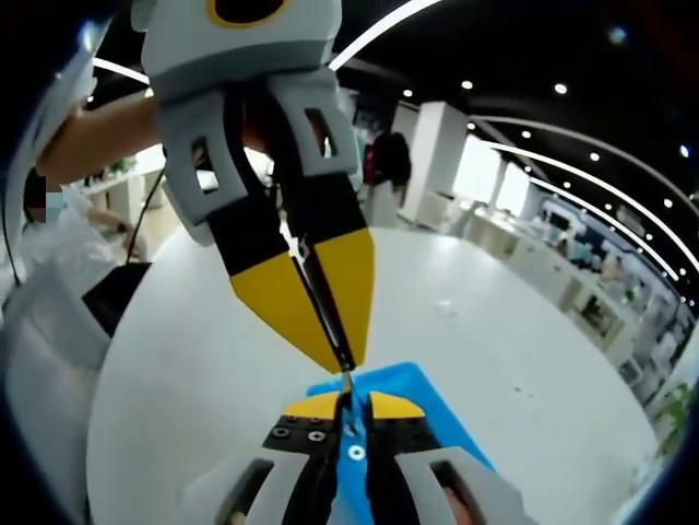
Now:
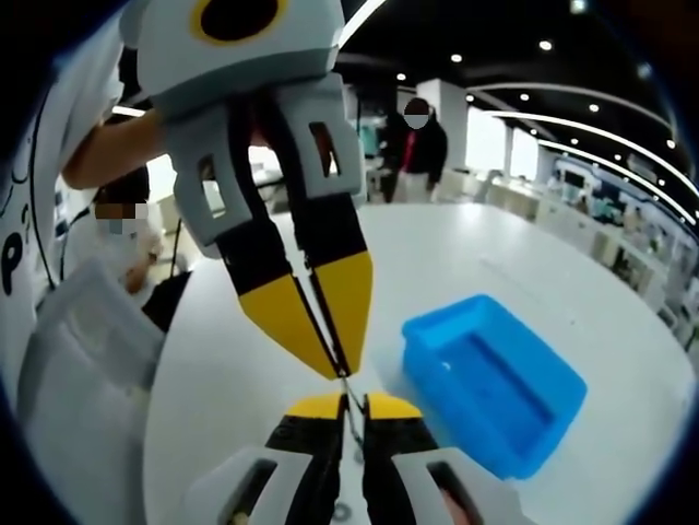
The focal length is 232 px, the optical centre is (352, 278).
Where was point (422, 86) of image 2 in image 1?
[426, 106]
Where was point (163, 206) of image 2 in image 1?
[148, 180]
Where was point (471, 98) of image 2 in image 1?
[472, 127]
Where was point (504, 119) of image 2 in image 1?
[500, 152]
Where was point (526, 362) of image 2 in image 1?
[447, 437]
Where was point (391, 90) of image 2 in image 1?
[392, 103]
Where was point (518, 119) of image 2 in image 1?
[514, 155]
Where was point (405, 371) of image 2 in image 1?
hidden
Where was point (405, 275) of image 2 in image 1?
hidden
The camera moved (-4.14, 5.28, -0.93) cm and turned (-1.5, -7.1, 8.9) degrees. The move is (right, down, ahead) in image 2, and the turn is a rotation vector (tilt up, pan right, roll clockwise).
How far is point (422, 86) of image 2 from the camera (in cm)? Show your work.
Same point in image 1: (426, 106)
Lens distortion: too large to triangulate
Depth by eye ≈ 253.2 cm
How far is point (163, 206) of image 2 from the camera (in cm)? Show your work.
Same point in image 1: (148, 180)
Lens distortion: too large to triangulate
Depth by eye ≈ 245.5 cm
